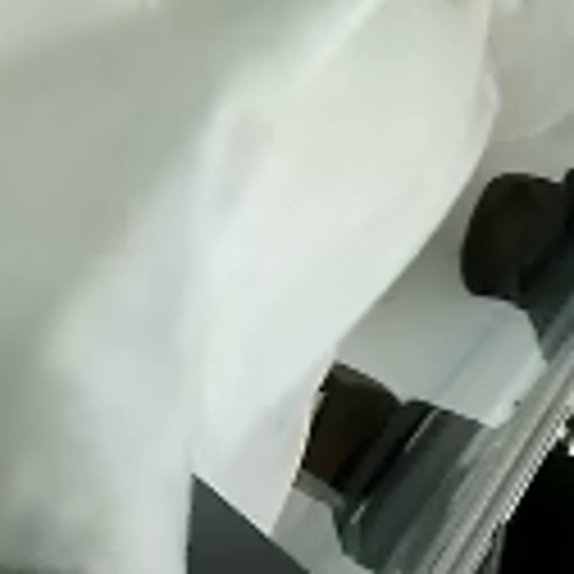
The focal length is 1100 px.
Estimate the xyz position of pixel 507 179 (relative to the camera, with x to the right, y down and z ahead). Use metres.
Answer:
(0.108, -0.052, 0.556)

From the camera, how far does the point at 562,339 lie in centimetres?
81.8

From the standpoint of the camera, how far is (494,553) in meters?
0.741

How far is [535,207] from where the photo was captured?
2.045 ft

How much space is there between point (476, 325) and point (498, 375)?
0.091m

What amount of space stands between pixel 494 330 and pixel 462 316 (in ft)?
0.233

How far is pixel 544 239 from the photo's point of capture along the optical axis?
67.1 centimetres

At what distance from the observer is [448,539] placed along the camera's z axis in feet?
2.256

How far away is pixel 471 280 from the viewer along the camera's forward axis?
0.567 m

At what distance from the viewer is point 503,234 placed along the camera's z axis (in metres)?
0.587

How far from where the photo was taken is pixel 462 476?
67.5 centimetres

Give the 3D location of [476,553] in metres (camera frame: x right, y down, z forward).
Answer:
(0.119, 0.168, 0.697)

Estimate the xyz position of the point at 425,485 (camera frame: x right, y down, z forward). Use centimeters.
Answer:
(7.5, 10.8, 60.1)

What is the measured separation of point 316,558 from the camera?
508 millimetres
